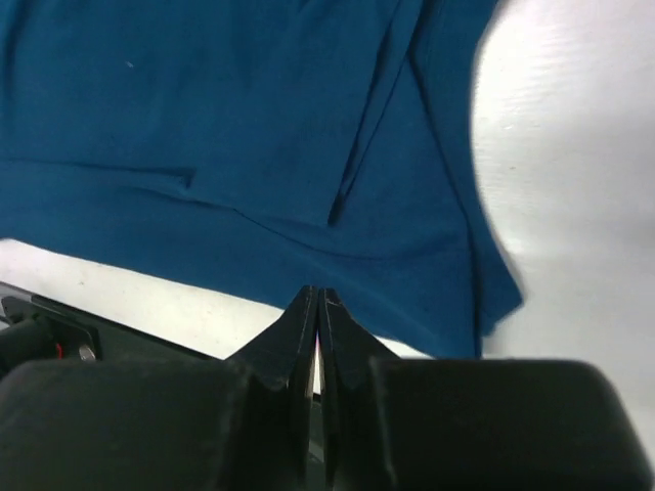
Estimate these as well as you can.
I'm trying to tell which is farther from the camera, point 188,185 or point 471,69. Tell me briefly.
Point 188,185, by depth.
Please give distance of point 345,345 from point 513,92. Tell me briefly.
About 16.3 centimetres.
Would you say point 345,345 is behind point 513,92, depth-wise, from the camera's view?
no
